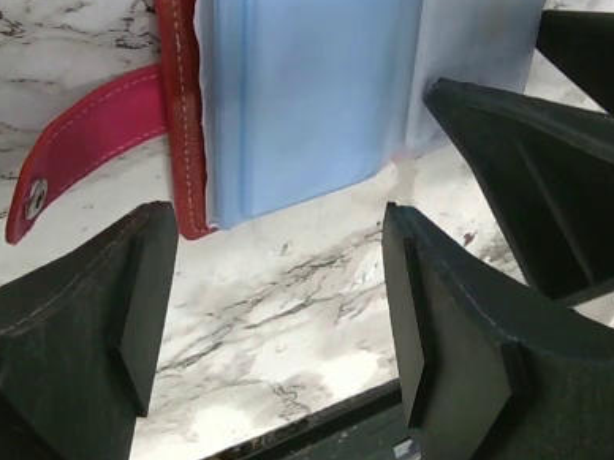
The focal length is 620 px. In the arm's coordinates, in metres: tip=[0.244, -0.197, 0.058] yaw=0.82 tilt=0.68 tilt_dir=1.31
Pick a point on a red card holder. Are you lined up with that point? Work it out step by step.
Red card holder: pixel (119, 116)
Going straight down, the gripper lands at: (203, 148)
Offset right in the image ≈ -0.019 m
Offset up in the image ≈ 0.015 m
Image right, in the arm's axes = (cos(yaw), sin(yaw)) = (cos(0.82), sin(0.82)) = (0.682, 0.731)
Image up, in the arm's axes = (-sin(yaw), cos(yaw)) = (-0.731, 0.682)
Move = offset right × image right + offset up × image up = -0.019 × (0.682, 0.731) + 0.015 × (-0.731, 0.682) = (-0.024, -0.004) m
Target = tip + move = (0.244, -0.197) + (-0.024, -0.004) = (0.220, -0.201) m
Length of the move = √((-0.024)² + (-0.004)²) = 0.024 m
Lined up (within 0.02 m)? 0.024 ≥ 0.02, so no
